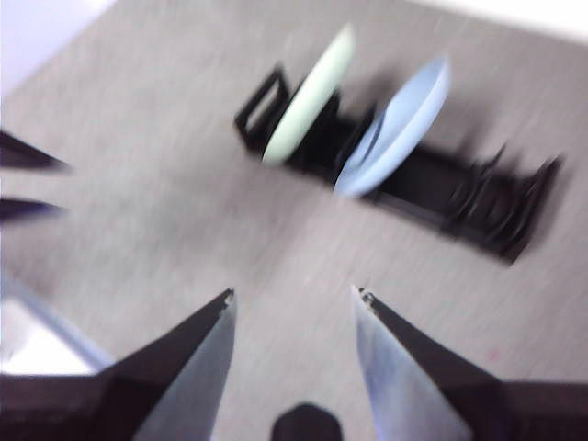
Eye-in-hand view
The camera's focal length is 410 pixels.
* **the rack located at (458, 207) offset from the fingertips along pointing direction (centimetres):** 38.4
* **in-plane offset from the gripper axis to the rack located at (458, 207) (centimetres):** 20.2 to the right and 10.5 down
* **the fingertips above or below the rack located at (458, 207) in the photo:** below
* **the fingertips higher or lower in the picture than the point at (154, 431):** higher
